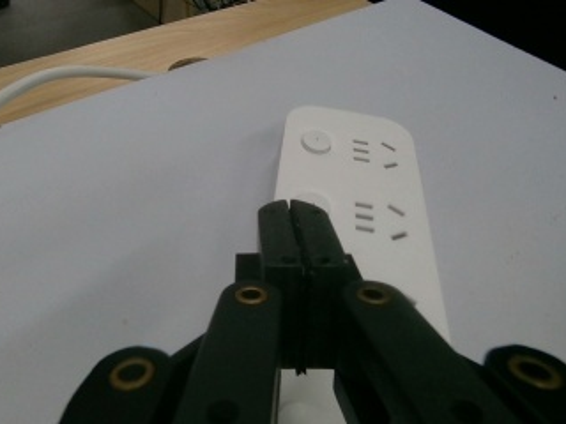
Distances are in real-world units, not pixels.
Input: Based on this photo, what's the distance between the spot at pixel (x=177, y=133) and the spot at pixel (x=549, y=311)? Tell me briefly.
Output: I get 20.9 cm.
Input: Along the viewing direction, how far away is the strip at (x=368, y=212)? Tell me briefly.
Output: The camera is 16.5 cm from the strip at (x=368, y=212).
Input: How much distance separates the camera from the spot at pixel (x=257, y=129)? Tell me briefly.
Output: 23.6 cm or so.
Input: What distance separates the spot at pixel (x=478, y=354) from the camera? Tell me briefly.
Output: I'd estimate 16.6 cm.
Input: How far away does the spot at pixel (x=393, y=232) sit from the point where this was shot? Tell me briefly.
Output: Looks like 16.1 cm.
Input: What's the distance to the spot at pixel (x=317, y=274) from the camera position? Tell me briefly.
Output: Maybe 7.7 cm.
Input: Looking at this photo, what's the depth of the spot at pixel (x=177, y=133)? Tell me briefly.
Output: Close to 22.3 cm.
